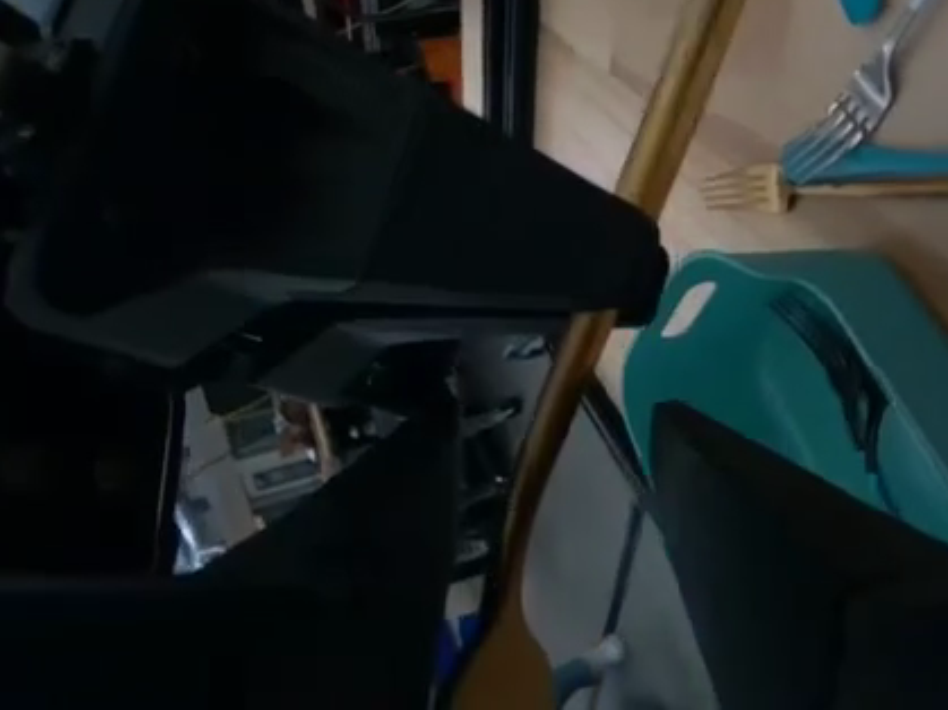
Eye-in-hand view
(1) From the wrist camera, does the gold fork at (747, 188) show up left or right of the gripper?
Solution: The answer is right.
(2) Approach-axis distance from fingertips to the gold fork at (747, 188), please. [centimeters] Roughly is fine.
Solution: About 27 cm along the axis.
